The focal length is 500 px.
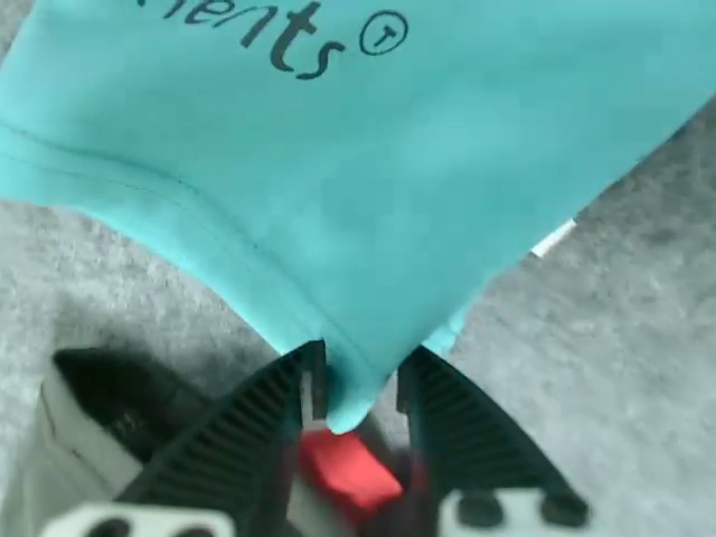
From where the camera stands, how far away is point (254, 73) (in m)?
0.123

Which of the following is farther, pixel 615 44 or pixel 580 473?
pixel 580 473

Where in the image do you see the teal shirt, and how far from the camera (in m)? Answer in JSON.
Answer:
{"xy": [368, 168], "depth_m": 0.129}

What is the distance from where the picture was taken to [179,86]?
123 mm

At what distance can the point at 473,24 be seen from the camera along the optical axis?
12.3cm

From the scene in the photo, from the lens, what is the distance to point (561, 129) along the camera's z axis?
124 millimetres

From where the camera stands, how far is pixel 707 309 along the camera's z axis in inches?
5.96

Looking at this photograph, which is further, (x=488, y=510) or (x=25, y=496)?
(x=25, y=496)

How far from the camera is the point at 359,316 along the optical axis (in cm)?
13.3

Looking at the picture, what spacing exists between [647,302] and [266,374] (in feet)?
0.376

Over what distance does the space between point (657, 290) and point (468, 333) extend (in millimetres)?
56

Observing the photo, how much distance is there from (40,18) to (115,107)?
0.098 feet

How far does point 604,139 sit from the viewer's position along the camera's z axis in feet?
0.409

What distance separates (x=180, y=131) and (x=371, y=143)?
0.158 feet

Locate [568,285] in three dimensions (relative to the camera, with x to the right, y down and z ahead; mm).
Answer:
(64, 5, 151)

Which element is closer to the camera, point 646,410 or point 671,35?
point 671,35

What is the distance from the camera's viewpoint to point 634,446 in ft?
0.563

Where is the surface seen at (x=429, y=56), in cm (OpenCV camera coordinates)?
(1.8, -5.1, 12.2)
